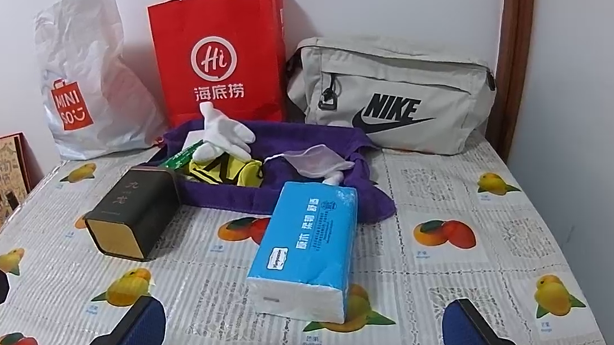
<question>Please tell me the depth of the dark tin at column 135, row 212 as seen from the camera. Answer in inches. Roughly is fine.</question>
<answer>15in</answer>
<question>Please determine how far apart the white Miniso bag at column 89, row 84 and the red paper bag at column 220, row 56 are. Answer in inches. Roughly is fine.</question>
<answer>10in</answer>
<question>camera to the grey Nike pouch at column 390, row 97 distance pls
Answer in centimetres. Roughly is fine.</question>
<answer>55cm</answer>
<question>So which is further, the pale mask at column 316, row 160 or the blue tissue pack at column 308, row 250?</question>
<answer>The pale mask</answer>
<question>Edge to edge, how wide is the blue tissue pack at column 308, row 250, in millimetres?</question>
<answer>88mm</answer>
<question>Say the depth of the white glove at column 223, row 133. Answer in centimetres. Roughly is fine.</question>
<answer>51cm</answer>
